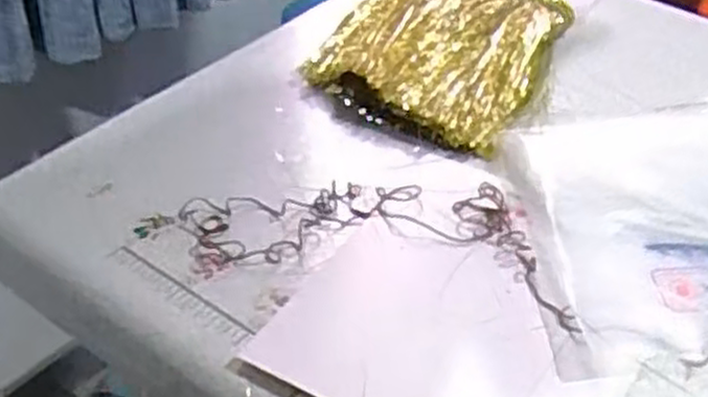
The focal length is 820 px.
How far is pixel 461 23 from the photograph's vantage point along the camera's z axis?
633 mm

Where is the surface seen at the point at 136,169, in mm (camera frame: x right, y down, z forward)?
(-139, -18, 543)

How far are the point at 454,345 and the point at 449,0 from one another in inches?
13.30

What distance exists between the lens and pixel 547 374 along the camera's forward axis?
40.3 cm

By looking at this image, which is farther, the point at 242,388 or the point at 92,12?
the point at 92,12

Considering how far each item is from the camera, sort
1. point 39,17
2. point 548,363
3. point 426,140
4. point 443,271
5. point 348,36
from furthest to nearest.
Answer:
point 39,17 > point 348,36 > point 426,140 > point 443,271 > point 548,363

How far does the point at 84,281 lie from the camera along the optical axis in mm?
473

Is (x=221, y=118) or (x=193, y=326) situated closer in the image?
(x=193, y=326)

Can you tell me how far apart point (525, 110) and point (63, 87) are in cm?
57.5

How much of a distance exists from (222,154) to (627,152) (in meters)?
0.263

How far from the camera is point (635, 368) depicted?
1.325 feet

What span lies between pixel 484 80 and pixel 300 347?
258 mm

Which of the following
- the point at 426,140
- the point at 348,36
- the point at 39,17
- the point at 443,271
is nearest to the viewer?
the point at 443,271

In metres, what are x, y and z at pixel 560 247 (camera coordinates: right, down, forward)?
(0.116, 0.027, 0.454)

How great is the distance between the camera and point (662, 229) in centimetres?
46.4

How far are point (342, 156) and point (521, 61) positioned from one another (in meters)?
0.162

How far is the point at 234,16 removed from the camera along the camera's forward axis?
1.067 metres

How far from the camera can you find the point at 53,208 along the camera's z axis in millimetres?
520

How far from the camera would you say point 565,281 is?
439 millimetres

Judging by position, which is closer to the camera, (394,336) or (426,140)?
(394,336)

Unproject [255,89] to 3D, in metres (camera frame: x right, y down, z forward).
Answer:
(-0.072, -0.081, 0.617)

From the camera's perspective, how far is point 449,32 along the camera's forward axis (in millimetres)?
623

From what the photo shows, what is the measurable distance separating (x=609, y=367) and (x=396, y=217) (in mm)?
155
